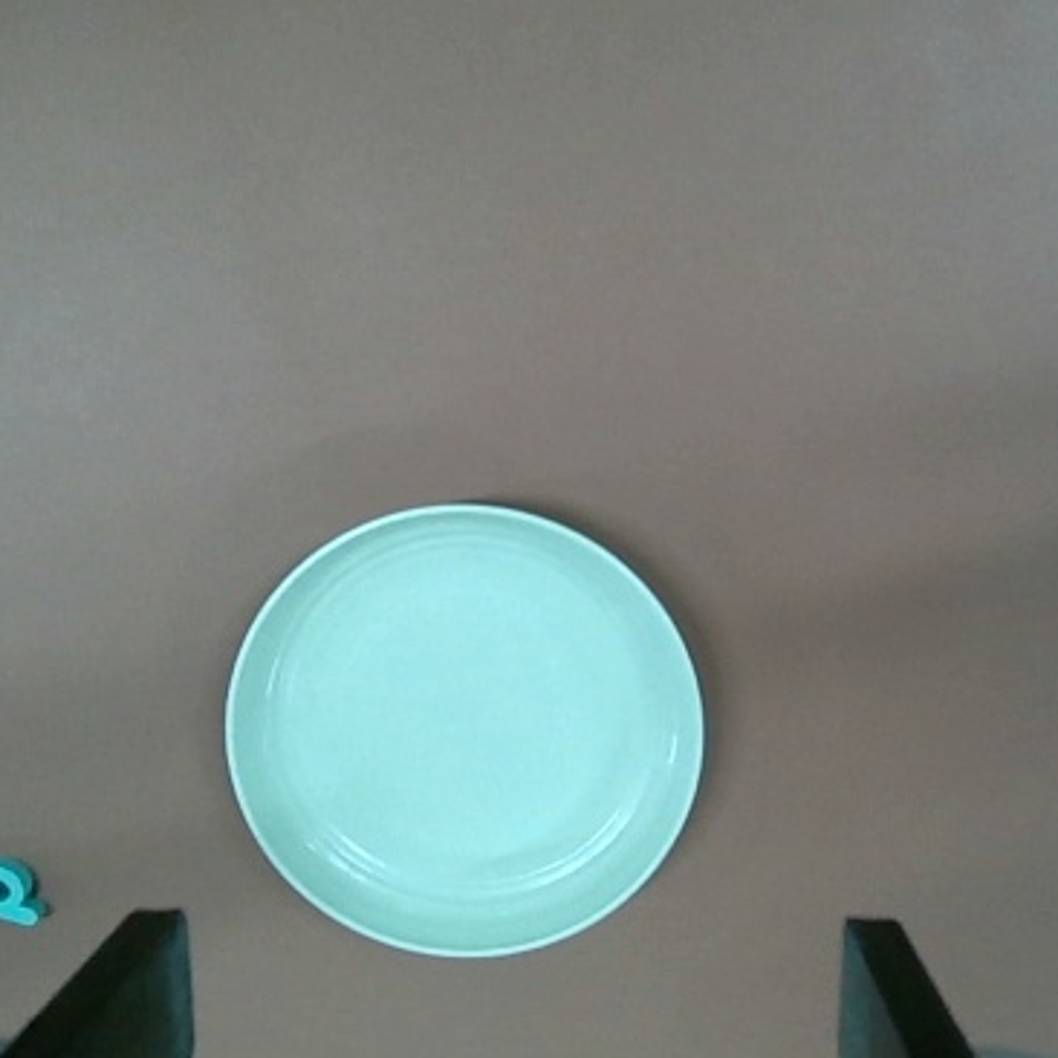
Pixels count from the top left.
Camera distance of the plate (centimetres)? Number only.
48.5

Set the gripper width for the plate: how wide is it (centimetres)? Number only.
19.9

